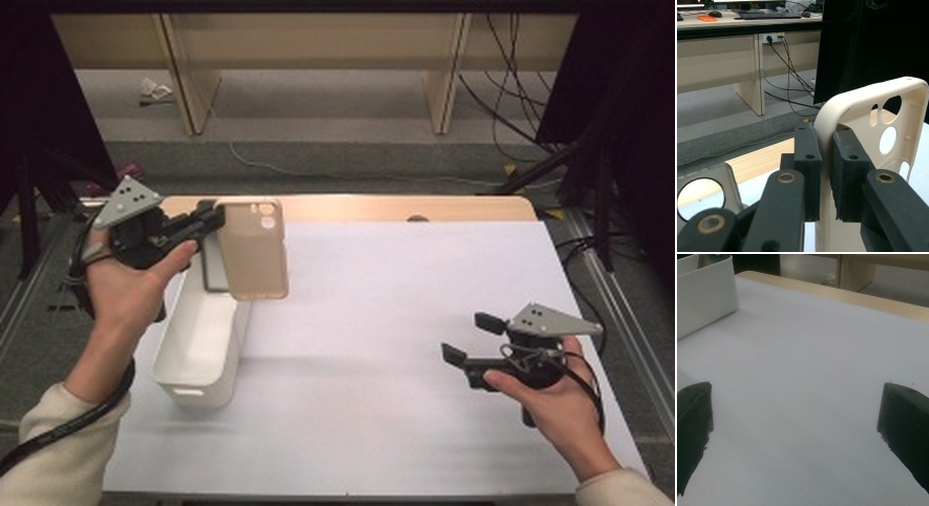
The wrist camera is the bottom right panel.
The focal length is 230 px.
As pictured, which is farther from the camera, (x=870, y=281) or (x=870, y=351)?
(x=870, y=281)

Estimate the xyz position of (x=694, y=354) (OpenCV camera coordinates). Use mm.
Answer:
(-166, -39, 331)

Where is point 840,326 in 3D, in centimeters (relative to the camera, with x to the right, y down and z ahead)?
(5.8, -8.4, 37.3)

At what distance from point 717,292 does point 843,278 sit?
65.49 inches

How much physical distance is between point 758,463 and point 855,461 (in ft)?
0.28

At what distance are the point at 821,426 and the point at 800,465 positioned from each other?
4.7 cm

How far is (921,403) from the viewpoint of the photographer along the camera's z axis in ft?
0.26

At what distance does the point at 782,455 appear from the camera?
0.697ft

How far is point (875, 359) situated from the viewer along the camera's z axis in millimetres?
311

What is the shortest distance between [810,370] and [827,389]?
1.60 inches

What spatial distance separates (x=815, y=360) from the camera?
313mm

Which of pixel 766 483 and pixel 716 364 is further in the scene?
pixel 716 364

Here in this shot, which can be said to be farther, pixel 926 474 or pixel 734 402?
pixel 734 402

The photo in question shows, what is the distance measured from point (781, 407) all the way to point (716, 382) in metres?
0.10

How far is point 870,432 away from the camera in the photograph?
0.23 metres

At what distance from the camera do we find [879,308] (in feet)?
1.51

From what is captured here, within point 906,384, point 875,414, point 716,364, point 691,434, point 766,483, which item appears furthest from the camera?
point 716,364

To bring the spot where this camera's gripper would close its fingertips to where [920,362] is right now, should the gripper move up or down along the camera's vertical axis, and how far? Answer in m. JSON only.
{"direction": "up", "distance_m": 0.028}

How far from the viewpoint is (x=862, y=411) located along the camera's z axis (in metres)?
0.25

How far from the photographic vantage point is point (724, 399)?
0.864 ft

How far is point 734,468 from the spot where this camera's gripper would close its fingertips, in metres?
0.13

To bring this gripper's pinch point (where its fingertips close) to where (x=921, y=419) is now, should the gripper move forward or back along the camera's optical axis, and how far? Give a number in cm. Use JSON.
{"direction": "back", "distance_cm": 3.5}

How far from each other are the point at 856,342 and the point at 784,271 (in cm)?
245.3

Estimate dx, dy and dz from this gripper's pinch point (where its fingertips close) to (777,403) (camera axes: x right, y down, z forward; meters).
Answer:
(-0.025, 0.020, 0.145)

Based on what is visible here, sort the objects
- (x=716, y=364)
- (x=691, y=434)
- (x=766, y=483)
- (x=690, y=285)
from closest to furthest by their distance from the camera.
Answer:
(x=691, y=434)
(x=766, y=483)
(x=716, y=364)
(x=690, y=285)

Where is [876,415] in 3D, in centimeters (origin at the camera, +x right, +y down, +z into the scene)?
(7.5, 3.6, 24.5)

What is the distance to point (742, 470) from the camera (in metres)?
0.20
